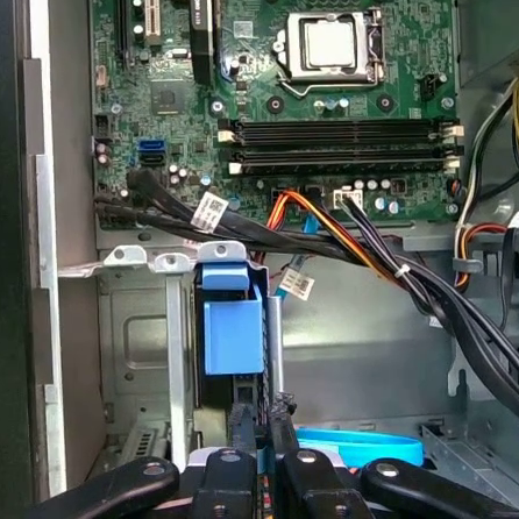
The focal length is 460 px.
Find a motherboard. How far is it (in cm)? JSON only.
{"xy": [253, 79], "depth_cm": 30.6}
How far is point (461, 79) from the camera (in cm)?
32.2
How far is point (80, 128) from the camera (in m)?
0.27
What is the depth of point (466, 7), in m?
0.31
